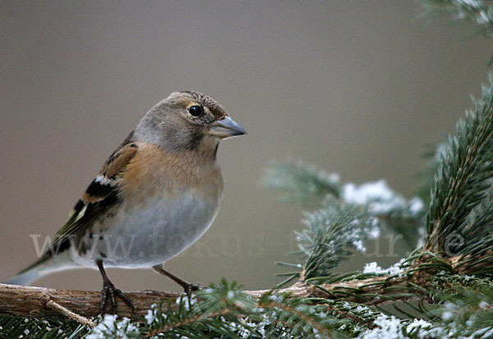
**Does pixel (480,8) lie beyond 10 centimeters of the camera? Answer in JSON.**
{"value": true}

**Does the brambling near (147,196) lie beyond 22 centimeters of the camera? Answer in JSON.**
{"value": true}

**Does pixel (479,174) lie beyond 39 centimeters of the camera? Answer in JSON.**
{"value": false}

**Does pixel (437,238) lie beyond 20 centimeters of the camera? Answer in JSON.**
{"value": true}

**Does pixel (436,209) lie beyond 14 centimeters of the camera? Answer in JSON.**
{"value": true}

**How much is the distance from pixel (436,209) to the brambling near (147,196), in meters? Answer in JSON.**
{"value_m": 0.125}

